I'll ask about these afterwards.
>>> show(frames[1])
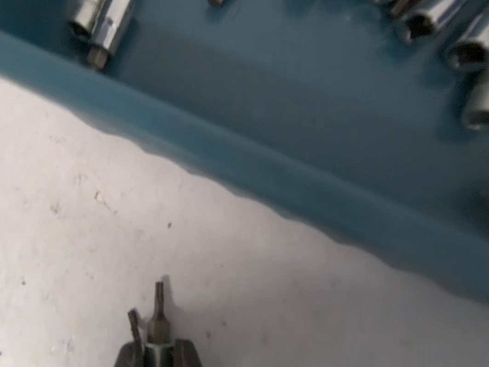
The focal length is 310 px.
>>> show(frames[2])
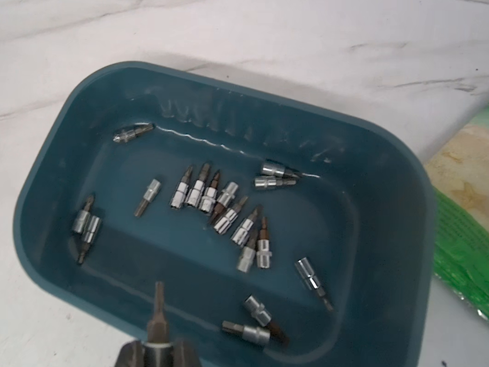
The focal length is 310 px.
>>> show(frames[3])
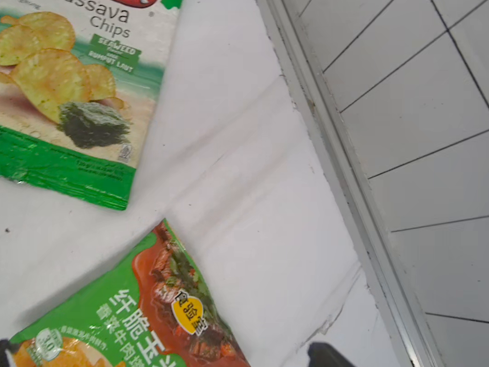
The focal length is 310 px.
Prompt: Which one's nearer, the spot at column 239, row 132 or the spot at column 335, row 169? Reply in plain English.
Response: The spot at column 239, row 132 is in front.

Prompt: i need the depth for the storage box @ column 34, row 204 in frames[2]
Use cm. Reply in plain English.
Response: Roughly 18.9 cm.

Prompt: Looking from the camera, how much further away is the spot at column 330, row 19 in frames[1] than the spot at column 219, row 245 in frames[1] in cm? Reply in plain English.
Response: By about 2.1 cm.

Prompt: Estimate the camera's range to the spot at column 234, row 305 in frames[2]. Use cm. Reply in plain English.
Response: The spot at column 234, row 305 in frames[2] sits about 24.0 cm away.

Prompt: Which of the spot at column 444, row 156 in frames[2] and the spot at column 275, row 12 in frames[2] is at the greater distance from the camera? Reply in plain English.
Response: The spot at column 275, row 12 in frames[2] is further away.

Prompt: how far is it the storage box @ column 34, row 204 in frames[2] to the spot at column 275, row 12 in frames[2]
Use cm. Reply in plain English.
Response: Straight line: 29.1 cm.

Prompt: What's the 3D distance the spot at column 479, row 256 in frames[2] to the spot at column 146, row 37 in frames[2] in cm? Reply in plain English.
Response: 32.5 cm or so.

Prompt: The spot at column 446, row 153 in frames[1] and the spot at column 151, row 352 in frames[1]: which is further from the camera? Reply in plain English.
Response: The spot at column 446, row 153 in frames[1] sits farther back.

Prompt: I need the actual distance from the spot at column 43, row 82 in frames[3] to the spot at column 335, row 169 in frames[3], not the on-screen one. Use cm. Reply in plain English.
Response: Roughly 32.0 cm.

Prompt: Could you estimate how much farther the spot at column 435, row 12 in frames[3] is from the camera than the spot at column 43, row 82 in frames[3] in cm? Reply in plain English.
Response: 7.9 cm.

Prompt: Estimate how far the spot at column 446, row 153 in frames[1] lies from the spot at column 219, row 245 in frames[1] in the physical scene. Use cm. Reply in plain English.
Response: I get 7.9 cm.

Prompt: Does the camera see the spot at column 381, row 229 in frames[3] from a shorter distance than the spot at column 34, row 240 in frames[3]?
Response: No.

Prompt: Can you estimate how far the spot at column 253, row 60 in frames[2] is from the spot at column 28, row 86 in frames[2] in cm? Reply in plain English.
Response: Somewhere around 23.1 cm.

